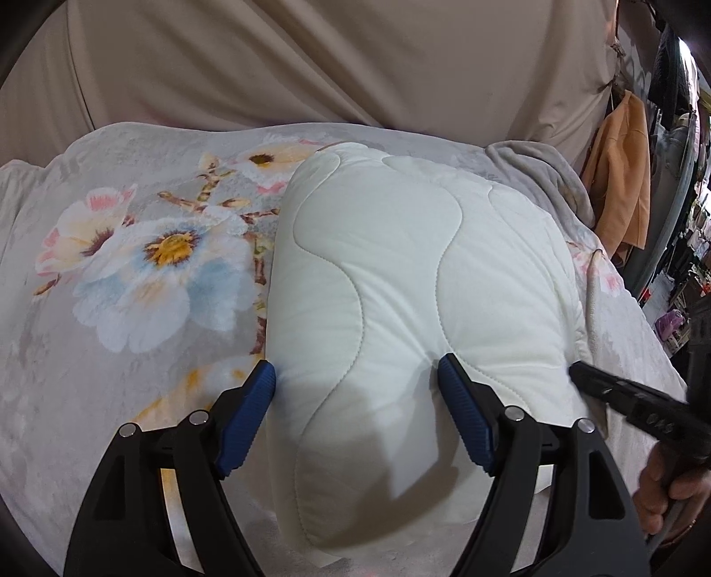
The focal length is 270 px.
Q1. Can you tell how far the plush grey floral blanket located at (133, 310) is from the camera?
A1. 18.4 centimeters

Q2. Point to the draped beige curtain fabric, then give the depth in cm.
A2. (310, 58), 33.2 centimeters

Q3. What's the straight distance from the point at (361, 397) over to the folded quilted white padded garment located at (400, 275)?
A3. 6.0 centimeters

